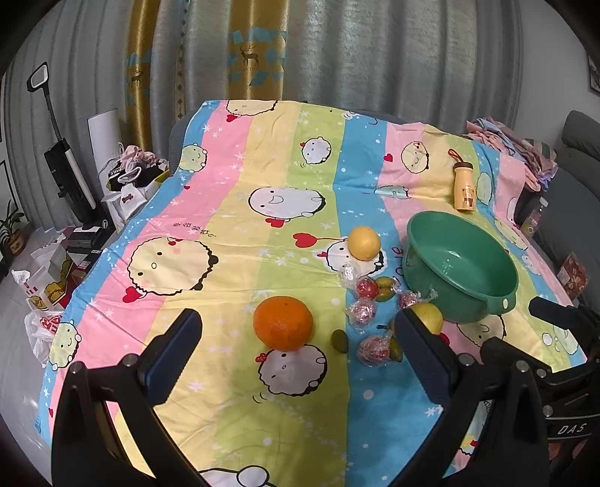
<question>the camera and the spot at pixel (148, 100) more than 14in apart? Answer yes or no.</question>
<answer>Yes.</answer>
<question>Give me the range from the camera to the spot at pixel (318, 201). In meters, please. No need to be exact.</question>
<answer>0.50</answer>
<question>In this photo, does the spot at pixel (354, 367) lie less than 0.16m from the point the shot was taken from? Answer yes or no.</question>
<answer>No.</answer>
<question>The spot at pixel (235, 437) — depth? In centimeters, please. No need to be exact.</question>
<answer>15</answer>
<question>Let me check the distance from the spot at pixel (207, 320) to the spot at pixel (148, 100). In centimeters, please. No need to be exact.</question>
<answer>105</answer>
